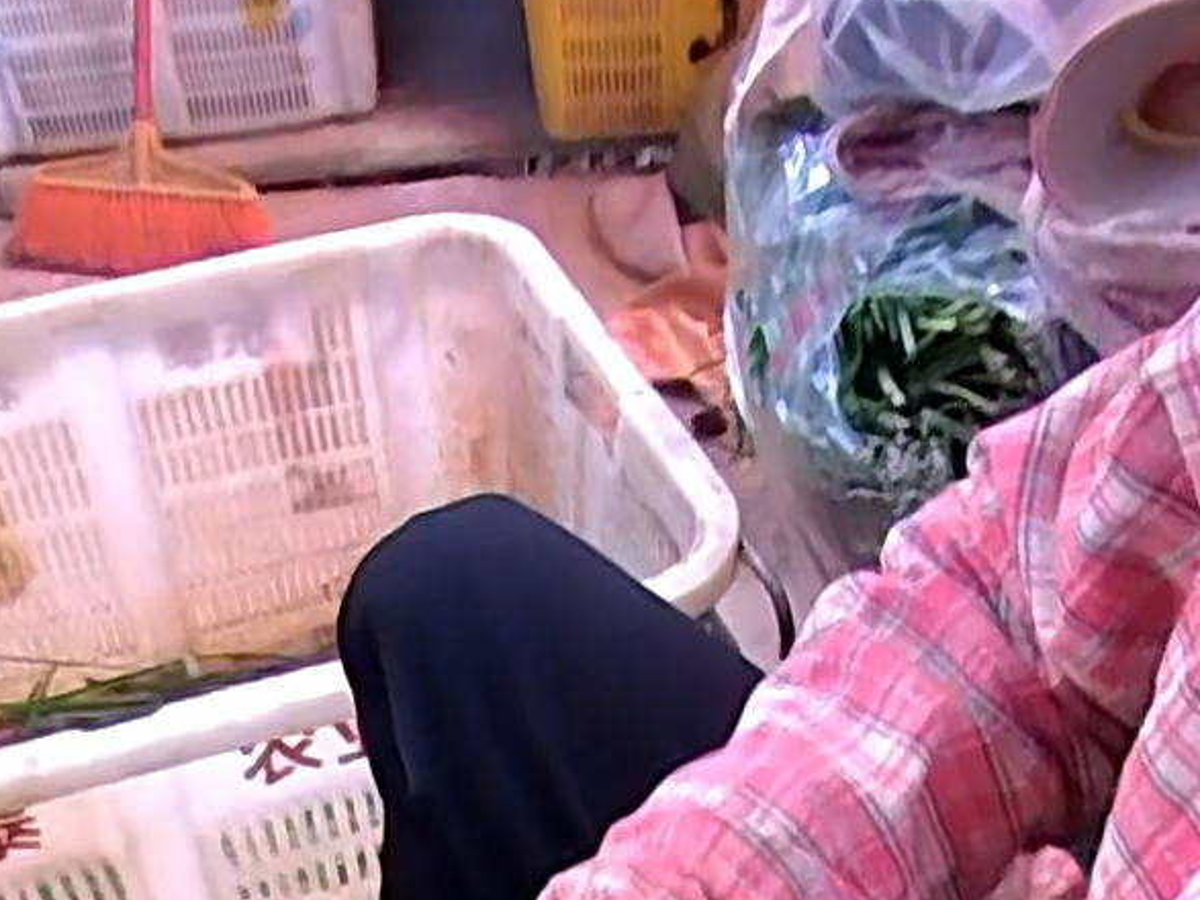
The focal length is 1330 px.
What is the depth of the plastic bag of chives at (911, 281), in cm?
78.0
